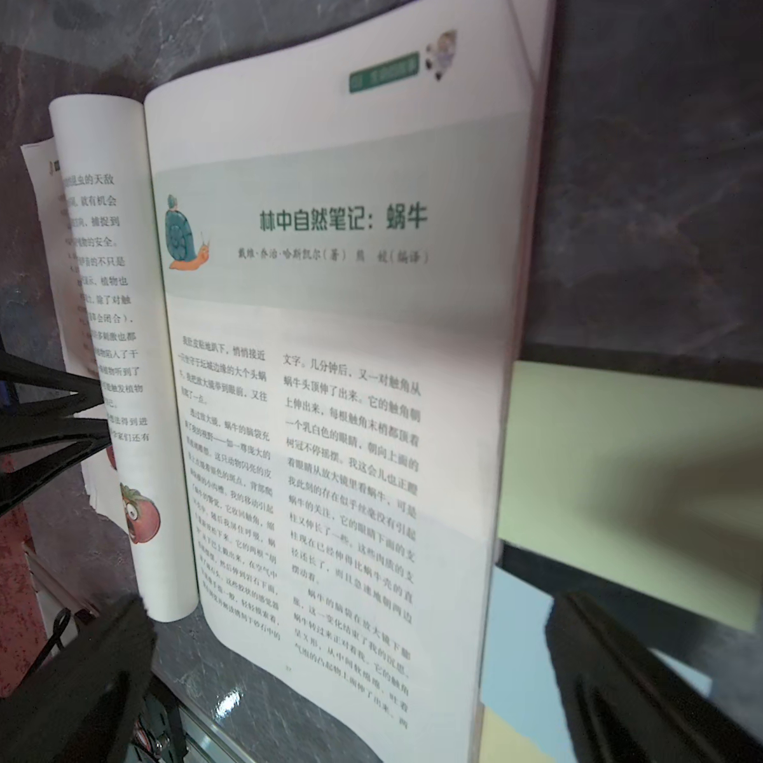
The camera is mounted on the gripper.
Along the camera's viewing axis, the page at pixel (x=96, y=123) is 19.0 centimetres out.
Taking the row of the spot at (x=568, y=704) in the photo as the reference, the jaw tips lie above it.
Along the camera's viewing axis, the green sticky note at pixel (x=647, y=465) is 10.8 centimetres out.
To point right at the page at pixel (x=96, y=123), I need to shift 11.2 centimetres left and 9.7 centimetres up.
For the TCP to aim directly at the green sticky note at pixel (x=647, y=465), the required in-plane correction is 7.6 centimetres right and 2.0 centimetres up.
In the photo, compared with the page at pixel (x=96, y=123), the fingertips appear lower.
